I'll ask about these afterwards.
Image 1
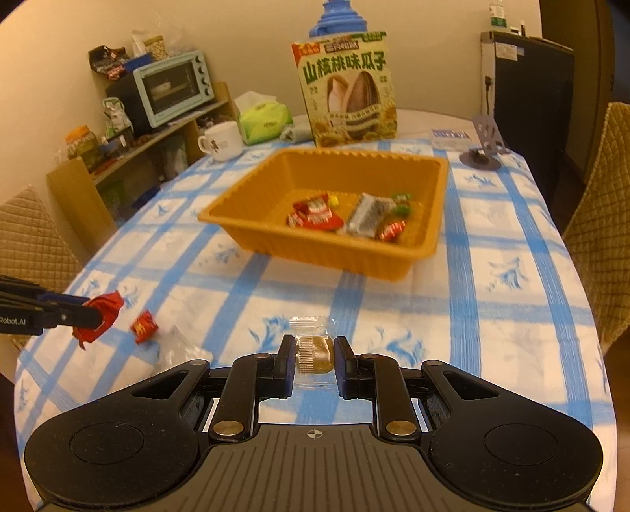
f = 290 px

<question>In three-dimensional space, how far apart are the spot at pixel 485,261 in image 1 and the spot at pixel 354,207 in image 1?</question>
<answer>179 millimetres.</answer>
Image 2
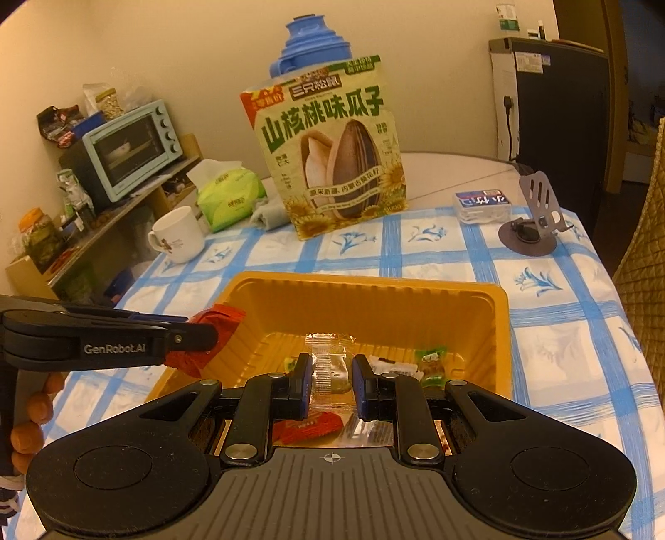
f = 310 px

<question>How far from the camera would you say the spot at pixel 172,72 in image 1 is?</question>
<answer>1018 millimetres.</answer>
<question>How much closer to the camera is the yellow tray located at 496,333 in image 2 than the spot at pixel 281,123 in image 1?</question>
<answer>504 millimetres.</answer>
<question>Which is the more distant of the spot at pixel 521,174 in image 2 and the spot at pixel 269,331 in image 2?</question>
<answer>The spot at pixel 521,174 in image 2.</answer>
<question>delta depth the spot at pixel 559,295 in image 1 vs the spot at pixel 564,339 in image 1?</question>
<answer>35 millimetres.</answer>
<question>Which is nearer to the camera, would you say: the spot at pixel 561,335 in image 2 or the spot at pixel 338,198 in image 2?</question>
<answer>The spot at pixel 561,335 in image 2.</answer>
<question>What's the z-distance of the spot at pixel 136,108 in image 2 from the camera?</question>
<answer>941 millimetres.</answer>
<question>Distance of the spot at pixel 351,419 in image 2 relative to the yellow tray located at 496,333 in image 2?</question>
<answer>128 millimetres.</answer>
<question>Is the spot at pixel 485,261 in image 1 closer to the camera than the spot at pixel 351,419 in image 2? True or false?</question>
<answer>False.</answer>
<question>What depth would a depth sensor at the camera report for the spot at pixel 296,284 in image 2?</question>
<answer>303 millimetres.</answer>
